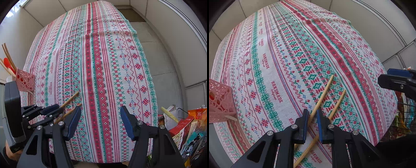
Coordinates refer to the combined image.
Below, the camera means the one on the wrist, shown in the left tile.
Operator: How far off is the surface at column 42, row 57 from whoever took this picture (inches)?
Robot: 10.4 in
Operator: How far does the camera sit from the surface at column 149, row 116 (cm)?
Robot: 15.1 cm
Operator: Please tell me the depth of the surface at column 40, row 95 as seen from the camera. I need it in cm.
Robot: 22.8 cm
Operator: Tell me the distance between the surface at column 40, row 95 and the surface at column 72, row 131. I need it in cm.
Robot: 24.5 cm
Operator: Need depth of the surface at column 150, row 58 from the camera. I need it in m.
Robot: 0.483 m
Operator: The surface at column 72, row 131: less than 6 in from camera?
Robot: yep
